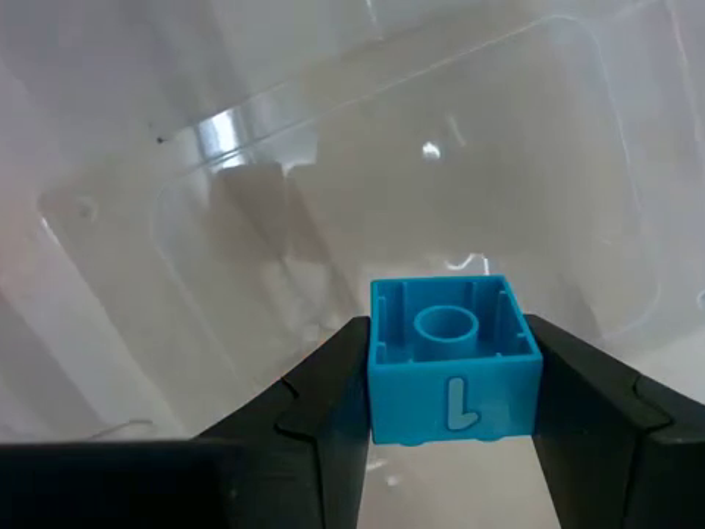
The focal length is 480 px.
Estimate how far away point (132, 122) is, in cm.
14.2
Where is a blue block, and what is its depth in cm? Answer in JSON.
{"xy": [453, 357], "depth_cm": 9.3}
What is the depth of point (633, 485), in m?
0.062
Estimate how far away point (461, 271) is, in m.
0.166
